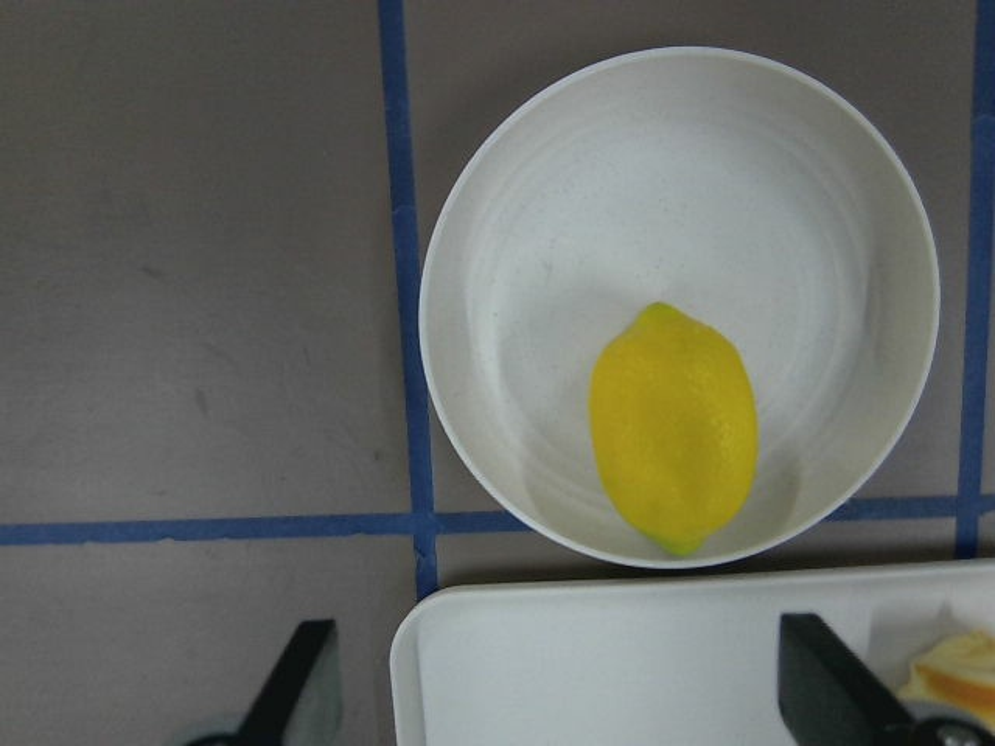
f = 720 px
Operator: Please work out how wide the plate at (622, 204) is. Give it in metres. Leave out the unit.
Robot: 0.196
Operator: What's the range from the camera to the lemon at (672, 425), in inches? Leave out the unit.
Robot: 9.7
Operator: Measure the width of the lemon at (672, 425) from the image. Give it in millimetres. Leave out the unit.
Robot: 73
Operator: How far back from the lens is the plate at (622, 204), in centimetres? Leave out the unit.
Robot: 29.2
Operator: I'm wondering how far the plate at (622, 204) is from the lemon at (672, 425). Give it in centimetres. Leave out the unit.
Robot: 9.7
